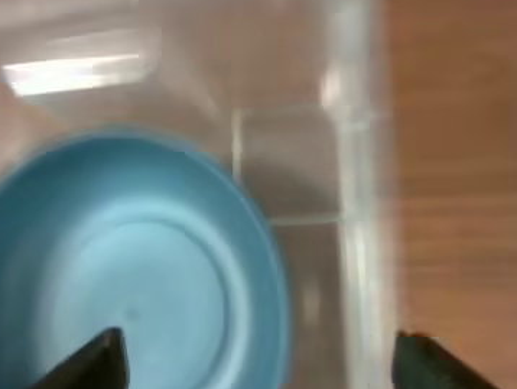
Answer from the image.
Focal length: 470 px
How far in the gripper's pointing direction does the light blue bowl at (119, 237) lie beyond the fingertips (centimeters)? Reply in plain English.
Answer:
The forward distance from the fingertips along the gripper's pointing direction to the light blue bowl at (119, 237) is 19.0 cm.
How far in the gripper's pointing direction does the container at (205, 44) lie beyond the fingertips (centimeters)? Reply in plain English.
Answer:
The forward distance from the fingertips along the gripper's pointing direction to the container at (205, 44) is 27.1 cm.
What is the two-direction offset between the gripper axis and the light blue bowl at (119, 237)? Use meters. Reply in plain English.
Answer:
The alignment correction needed for the light blue bowl at (119, 237) in the gripper's frame is 0.102 m left and 0.091 m down.
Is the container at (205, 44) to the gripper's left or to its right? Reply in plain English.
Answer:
For alignment with the container at (205, 44), the direction of travel is left.
